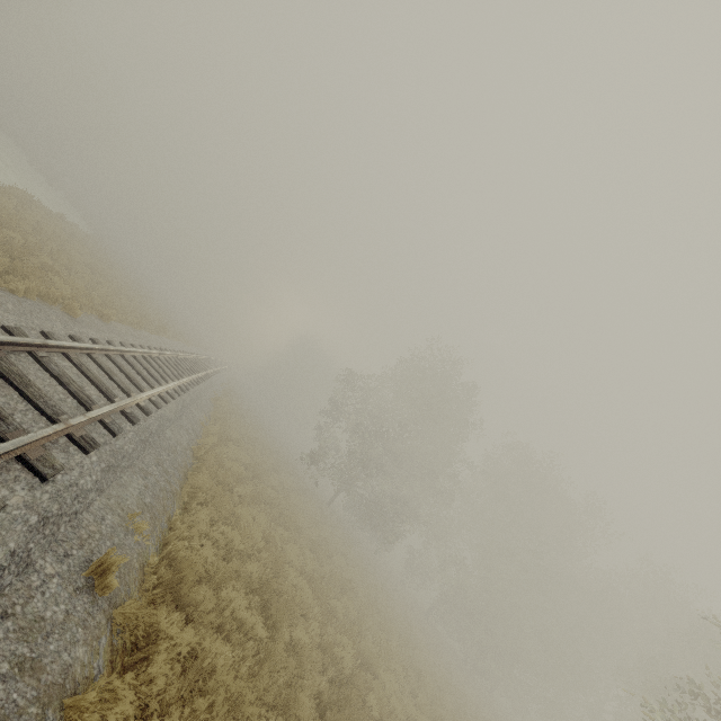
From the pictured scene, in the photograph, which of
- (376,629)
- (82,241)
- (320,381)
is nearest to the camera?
(376,629)

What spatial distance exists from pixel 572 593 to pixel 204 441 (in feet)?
105

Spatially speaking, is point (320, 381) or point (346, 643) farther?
point (320, 381)

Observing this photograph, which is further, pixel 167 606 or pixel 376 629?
pixel 376 629

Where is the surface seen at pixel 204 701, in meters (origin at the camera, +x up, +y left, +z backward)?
(-3.61, 1.65, -3.82)

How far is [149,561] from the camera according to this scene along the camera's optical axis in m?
5.26

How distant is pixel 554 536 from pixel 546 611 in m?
8.24

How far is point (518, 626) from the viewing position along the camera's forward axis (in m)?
28.6

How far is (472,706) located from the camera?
61.5 ft

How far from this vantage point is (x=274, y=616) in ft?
22.7

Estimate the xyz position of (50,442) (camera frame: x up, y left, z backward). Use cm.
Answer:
(-108, 411, -477)

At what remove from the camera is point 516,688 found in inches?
1200

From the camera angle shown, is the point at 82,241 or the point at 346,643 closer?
the point at 346,643

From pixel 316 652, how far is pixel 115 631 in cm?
500

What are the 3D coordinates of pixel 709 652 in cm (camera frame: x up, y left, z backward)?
(-1597, -1904, -1969)

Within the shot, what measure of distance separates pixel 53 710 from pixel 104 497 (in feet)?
9.33

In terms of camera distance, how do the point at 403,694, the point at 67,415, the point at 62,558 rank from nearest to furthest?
the point at 62,558 < the point at 67,415 < the point at 403,694

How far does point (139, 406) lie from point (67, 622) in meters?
6.12

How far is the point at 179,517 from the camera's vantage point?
6.89 metres

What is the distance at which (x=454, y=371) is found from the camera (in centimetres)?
3169

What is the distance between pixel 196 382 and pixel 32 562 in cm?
1671

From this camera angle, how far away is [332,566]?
51.1 ft
